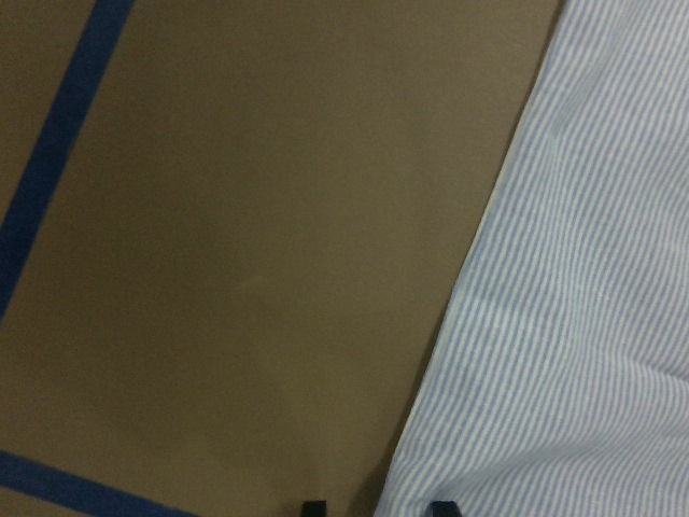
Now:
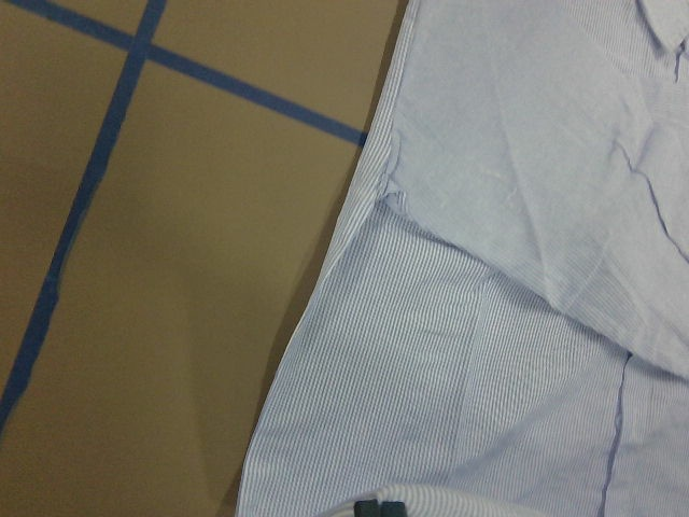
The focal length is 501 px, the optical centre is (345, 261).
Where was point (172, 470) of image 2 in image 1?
[435, 23]
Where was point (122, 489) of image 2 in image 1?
[352, 34]
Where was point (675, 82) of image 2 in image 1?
out of view
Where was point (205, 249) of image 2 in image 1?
out of view
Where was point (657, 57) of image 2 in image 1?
out of view
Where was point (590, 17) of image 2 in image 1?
out of view
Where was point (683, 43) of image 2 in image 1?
out of view
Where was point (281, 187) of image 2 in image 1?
out of view
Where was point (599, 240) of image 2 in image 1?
out of view
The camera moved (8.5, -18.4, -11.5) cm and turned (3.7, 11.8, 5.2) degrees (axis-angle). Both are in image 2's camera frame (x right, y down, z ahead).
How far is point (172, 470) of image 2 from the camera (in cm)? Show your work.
Match in image 1: (435, 23)
Lens distortion: small
Corrected for the turn = (435, 23) rotated by (-3.7, -11.8, -5.2) degrees = (310, 62)
Shift in y = 62 - 470 = -408 px
Pixels from centre = 62 - 261 = -199 px
Depth = (focal length * move down - pixels from centre * move ahead) / shift = (501 * (-18.4) - (-199) * (-11.5)) / (-408) = (-9218.4 - 2288.5) / (-408) = -11506.9 / (-408) = 28.2 cm
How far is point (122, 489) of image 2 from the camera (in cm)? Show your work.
Match in image 1: (352, 34)
Lens distortion: small
Corrected for the turn = (352, 34) rotated by (-3.7, -11.8, -5.2) degrees = (230, 72)
Shift in y = 72 - 489 = -417 px
Pixels from centre = 72 - 261 = -189 px
Depth = (focal length * move down - pixels from centre * move ahead) / shift = (501 * (-18.4) - (-189) * (-11.5)) / (-417) = (-9218.4 - 2173.5) / (-417) = -11391.9 / (-417) = 27.3 cm
